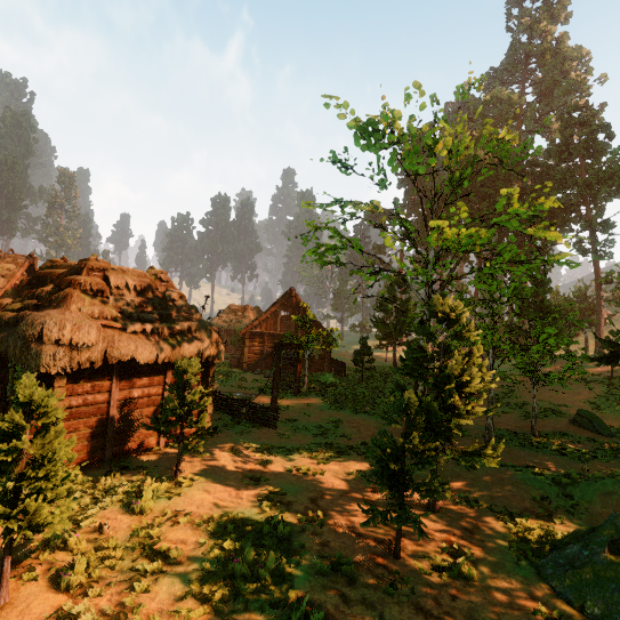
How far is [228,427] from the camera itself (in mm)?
16512

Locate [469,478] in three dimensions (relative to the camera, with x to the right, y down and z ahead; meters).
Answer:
(5.40, 5.71, 12.35)

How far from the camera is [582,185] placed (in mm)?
39817

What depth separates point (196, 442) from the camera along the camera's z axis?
1426 cm

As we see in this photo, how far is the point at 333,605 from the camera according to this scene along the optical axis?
21.6 ft

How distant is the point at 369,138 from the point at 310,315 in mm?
12999

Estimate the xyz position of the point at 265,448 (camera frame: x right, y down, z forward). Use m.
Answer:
(-1.82, 5.64, 14.92)

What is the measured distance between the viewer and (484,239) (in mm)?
13324

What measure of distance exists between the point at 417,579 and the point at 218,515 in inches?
192

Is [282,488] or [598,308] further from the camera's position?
[598,308]

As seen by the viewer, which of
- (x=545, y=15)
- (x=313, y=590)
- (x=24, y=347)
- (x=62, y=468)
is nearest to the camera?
(x=62, y=468)

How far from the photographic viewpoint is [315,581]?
23.5ft

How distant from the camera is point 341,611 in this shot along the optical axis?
646 centimetres

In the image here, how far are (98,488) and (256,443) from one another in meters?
6.55

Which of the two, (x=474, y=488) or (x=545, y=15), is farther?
(x=545, y=15)

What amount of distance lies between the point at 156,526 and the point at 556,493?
448 inches

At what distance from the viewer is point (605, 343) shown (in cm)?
1585

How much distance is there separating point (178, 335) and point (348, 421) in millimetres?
9399

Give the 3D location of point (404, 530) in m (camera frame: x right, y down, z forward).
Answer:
(2.41, 5.60, 9.29)

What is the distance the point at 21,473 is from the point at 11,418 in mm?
1053

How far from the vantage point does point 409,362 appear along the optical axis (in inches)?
435

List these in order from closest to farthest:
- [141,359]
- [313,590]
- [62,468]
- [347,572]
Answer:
[62,468], [313,590], [347,572], [141,359]
